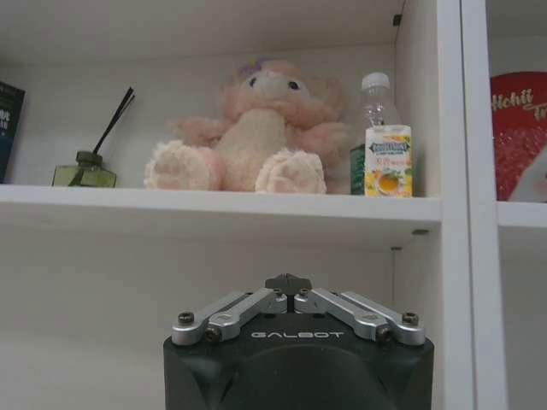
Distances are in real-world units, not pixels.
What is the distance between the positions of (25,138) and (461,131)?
0.737 m

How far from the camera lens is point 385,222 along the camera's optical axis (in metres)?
0.267

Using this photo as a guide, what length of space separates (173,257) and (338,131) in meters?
0.313

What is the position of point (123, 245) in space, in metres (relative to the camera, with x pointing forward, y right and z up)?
(0.547, -0.239, -0.063)

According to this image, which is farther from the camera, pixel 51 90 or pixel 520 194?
pixel 51 90

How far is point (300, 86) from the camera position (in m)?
0.455

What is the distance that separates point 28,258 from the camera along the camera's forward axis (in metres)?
0.582

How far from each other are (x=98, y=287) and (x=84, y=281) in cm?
3.1

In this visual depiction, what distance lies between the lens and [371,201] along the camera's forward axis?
25.5cm

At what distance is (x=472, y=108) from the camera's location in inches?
10.02

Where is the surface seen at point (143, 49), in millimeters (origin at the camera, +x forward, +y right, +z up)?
(596, -226, 286)

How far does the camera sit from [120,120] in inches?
23.98

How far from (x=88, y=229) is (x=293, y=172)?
370 millimetres

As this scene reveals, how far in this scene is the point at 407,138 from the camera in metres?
0.299

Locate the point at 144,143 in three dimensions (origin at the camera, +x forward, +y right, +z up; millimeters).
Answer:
(586, -218, 114)

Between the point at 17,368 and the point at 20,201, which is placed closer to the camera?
the point at 20,201

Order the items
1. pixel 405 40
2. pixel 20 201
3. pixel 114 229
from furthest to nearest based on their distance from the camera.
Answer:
pixel 114 229 → pixel 405 40 → pixel 20 201

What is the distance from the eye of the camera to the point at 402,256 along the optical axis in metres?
0.390

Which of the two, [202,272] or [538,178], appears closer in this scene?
[538,178]

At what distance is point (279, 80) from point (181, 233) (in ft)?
0.810

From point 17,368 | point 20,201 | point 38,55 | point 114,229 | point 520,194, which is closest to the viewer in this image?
point 20,201

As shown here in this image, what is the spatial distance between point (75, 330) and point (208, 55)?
0.517 metres

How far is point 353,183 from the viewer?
36.6 cm
